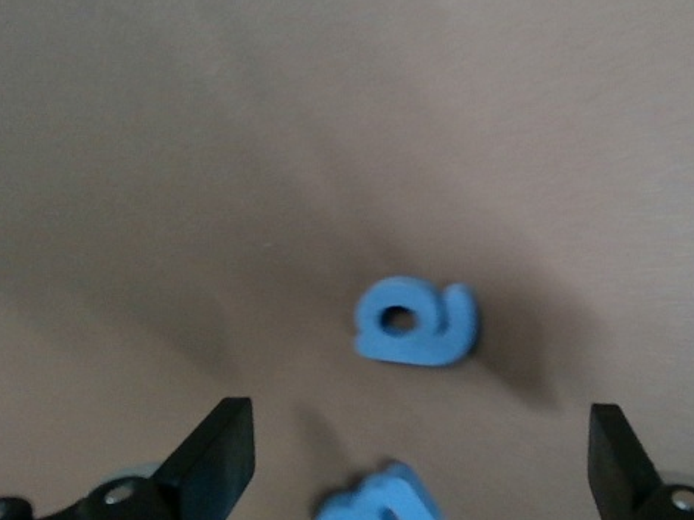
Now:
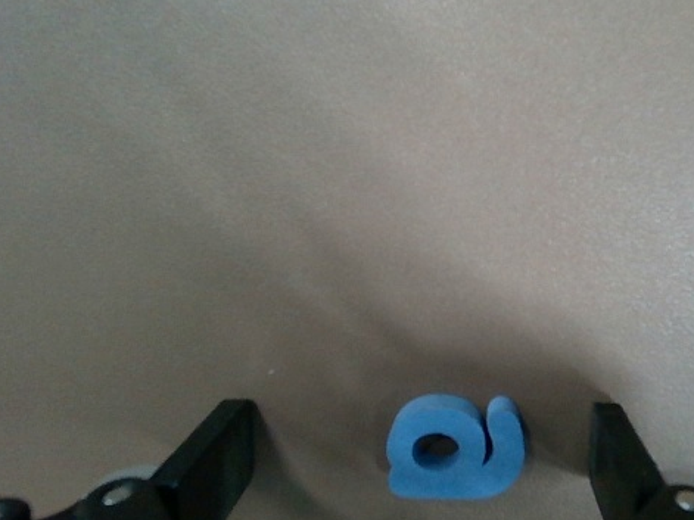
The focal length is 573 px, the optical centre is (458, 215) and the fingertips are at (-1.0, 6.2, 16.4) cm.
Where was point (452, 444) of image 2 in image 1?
[412, 317]
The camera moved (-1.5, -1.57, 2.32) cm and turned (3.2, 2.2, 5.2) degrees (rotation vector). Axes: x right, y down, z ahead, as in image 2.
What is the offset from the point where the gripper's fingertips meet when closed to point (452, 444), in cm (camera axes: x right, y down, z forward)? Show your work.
Same point in image 1: (412, 317)
Lens distortion: small
Corrected for the turn = (412, 317) rotated by (-3.2, -2.2, -5.2) degrees = (400, 356)
Shift in y = 356 − 444 = -88 px
Pixels from centre = 356 − 215 = 141 px
Depth = (focal length × move down − pixels from centre × move ahead) ÷ shift = (573 × (-1.57) − 141 × 2.32) ÷ (-88) = (-899.61 − 327.12) ÷ (-88) = -1226.73 ÷ (-88) = 13.9 cm
Right of the camera = (x − centre x) × depth ÷ focal length = (452 − 458) × 13.9 ÷ 573 = -0.1 cm
Down from the camera = (y − centre y) × depth ÷ focal length = (444 − 215) × 13.9 ÷ 573 = 5.6 cm
From the fingertips = (right, down, depth) − fingertips = (-0.1, 5.6, 13.9) − (-1.0, 6.2, 16.4) = (0.9, -0.6, -2.5) cm
Between the fingers? yes
